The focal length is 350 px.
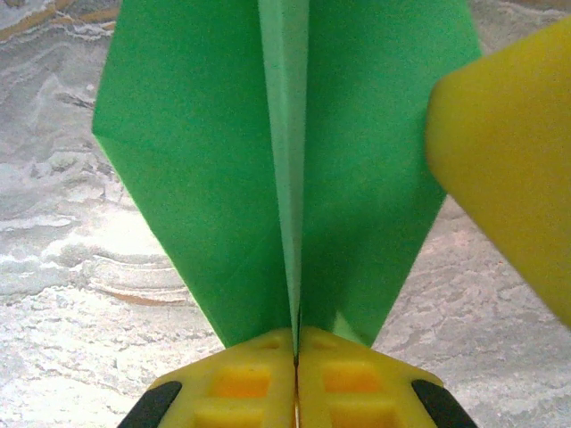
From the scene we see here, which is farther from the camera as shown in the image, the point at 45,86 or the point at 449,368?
the point at 449,368

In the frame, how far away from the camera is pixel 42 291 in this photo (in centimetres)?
10.4

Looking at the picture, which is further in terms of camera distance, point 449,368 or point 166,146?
point 449,368

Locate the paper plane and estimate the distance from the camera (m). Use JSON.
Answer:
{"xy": [205, 160], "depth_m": 0.091}

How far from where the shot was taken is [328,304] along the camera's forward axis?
10.2 cm

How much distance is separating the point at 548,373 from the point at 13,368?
0.590 feet

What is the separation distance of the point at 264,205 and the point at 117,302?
55 millimetres

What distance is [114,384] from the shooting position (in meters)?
0.114

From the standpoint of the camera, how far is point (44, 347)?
4.30 inches

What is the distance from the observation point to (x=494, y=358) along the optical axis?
0.119 metres

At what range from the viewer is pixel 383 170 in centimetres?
9.4

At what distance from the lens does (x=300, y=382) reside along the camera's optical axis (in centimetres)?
6.4

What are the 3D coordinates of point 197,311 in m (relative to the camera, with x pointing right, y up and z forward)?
(-0.029, -0.030, 0.109)

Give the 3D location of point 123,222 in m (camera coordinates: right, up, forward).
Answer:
(-0.048, -0.002, 0.100)

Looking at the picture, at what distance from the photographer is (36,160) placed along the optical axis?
94mm

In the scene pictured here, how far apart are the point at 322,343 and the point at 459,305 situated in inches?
2.32

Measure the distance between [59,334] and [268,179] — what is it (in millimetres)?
83
